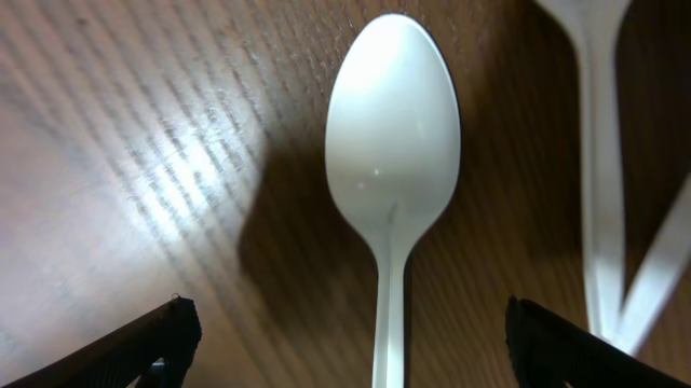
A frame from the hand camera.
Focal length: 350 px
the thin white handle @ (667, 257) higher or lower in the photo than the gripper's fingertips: higher
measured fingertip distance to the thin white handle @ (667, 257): 0.10m
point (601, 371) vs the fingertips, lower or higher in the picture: lower
